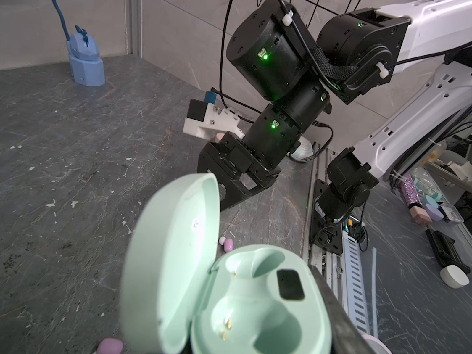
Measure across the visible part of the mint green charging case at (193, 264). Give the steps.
Actual size: about 5.9 cm
Edges: (124, 264), (305, 264)
Size in pixels = 305 - 124 = 181 px
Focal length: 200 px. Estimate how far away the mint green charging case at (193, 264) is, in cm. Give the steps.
Distance from the camera = focal length * actual size / size in pixels = 200 * 5.9 / 181 = 6.5 cm
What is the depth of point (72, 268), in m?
0.236
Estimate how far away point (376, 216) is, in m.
0.543
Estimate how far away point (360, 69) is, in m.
0.191
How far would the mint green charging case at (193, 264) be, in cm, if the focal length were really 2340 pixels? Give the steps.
Distance from the camera = focal length * actual size / size in pixels = 2340 * 5.9 / 181 = 76.3 cm
